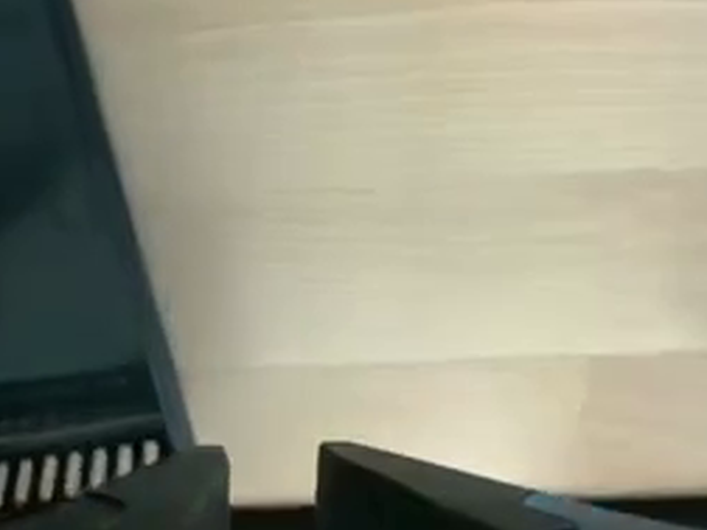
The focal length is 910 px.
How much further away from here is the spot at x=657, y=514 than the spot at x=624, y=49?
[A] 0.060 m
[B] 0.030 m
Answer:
A
